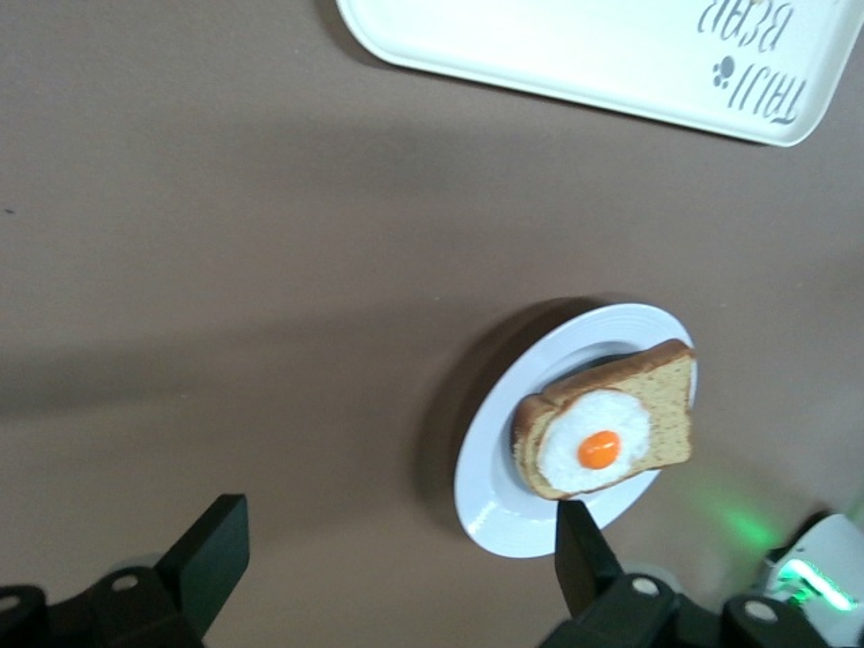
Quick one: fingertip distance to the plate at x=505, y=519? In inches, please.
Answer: 9.9 inches
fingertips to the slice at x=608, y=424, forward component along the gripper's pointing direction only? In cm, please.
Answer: 21.0 centimeters
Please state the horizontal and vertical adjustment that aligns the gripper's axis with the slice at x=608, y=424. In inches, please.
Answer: Right 5.3 inches, down 1.0 inches
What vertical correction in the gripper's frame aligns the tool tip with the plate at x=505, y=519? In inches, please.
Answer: Down 3.9 inches
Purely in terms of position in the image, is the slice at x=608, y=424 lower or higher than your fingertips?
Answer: Higher
